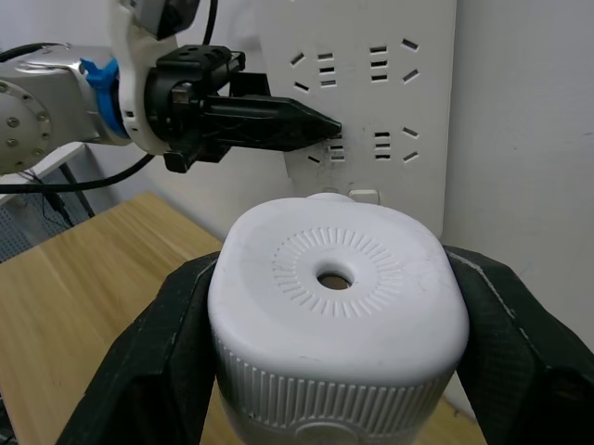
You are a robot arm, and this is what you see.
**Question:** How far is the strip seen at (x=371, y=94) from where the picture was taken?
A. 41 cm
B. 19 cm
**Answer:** B.

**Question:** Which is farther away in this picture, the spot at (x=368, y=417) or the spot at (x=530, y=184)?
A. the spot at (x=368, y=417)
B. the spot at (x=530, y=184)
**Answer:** B.

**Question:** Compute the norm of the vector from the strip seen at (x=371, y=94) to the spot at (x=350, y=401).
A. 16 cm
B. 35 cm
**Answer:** A.

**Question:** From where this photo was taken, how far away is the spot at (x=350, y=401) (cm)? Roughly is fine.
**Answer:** 6 cm.

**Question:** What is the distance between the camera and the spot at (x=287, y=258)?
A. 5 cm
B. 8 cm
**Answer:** B.

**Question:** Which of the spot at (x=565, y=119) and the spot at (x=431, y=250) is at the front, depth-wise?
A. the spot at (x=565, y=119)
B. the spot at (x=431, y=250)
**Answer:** B.

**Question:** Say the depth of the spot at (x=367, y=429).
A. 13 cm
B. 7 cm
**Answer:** B.

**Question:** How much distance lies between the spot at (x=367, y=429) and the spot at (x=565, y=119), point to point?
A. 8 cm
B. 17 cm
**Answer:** B.

